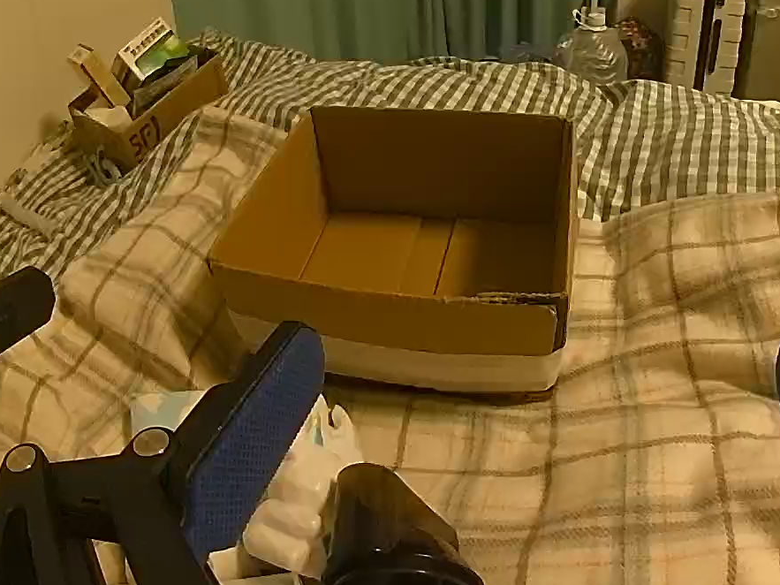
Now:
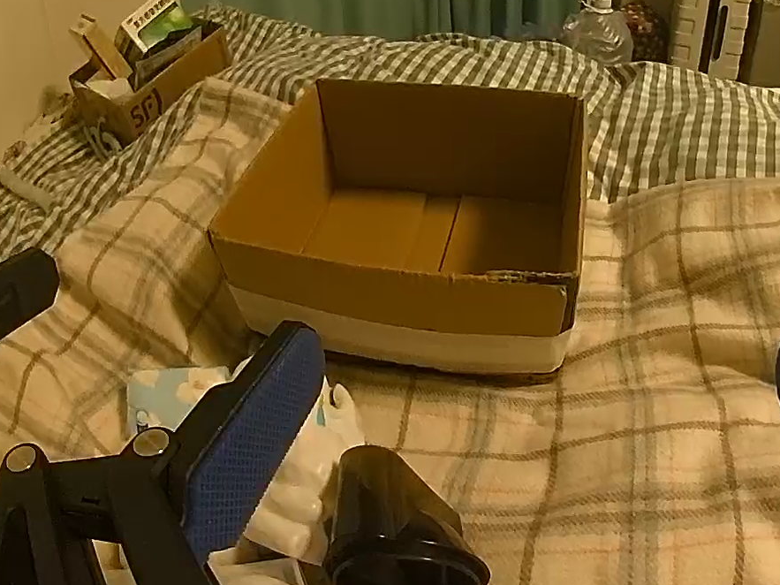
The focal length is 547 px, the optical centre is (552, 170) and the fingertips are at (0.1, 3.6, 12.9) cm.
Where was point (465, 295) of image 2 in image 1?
[458, 317]
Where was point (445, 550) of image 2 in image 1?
[440, 563]
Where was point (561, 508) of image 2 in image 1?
[555, 522]
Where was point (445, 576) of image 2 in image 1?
out of view
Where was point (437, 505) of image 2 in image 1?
[433, 521]
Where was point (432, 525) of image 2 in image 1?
[428, 540]
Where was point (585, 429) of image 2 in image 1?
[578, 445]
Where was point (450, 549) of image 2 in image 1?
[444, 562]
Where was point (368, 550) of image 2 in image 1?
[365, 565]
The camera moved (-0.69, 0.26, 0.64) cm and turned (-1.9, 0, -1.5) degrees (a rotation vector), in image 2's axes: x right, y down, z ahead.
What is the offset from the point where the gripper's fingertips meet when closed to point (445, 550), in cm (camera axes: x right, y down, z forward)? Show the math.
Same point in image 1: (440, 563)
Lens distortion: too large to triangulate
Depth by eye ~ 14.6 cm
Right of the camera ~ -3.5 cm
Down from the camera ~ 12.5 cm
From the fingertips = (right, down, depth) - fingertips = (-3.5, 12.5, 14.6) - (0.1, 3.6, 12.9) = (-3.6, 8.9, 1.7) cm
Would closing now pinch that exact spot? no
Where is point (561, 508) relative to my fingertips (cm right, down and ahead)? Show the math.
Same point in image 1: (555, 522)
Lens distortion: too large to triangulate
Depth by eye ~ 21.1 cm
Right of the camera ~ 0.4 cm
Down from the camera ~ 15.1 cm
From the fingertips = (right, down, depth) - fingertips = (0.4, 15.1, 21.1) - (0.1, 3.6, 12.9) = (0.3, 11.5, 8.2) cm
Would closing now pinch that exact spot? no
